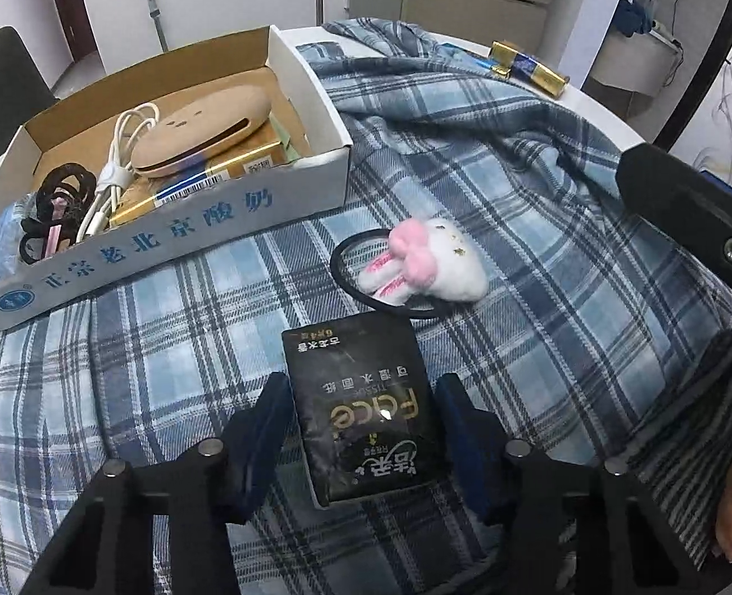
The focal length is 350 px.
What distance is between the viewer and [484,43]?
809 millimetres

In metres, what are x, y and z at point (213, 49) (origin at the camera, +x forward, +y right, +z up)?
(0.205, -0.123, 0.199)

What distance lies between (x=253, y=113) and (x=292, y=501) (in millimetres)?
167

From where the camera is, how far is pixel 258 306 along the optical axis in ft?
0.48

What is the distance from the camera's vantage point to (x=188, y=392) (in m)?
0.12

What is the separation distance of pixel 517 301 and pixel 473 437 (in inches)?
3.59

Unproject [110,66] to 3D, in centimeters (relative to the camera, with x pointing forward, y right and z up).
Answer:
(79.1, -94.6, 84.9)

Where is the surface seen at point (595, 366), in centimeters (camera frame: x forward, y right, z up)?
(14.1, 11.3, -3.5)

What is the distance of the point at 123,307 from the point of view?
0.461 ft

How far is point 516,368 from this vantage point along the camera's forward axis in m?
0.14

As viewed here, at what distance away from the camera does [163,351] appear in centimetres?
13.3

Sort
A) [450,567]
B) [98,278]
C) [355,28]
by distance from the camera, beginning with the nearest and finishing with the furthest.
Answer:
1. [450,567]
2. [98,278]
3. [355,28]

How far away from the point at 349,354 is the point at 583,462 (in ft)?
0.38

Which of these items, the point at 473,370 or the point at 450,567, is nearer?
the point at 450,567

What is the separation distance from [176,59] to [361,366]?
0.27 meters

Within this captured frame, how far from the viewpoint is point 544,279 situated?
6.46 inches

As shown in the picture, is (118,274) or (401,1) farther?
(401,1)

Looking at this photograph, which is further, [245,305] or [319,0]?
[319,0]

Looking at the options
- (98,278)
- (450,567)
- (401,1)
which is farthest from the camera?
(401,1)

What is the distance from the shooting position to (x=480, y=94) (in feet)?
0.59

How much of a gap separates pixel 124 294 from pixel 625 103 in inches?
107.03

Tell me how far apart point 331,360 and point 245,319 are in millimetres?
50

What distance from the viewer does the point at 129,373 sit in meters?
0.13
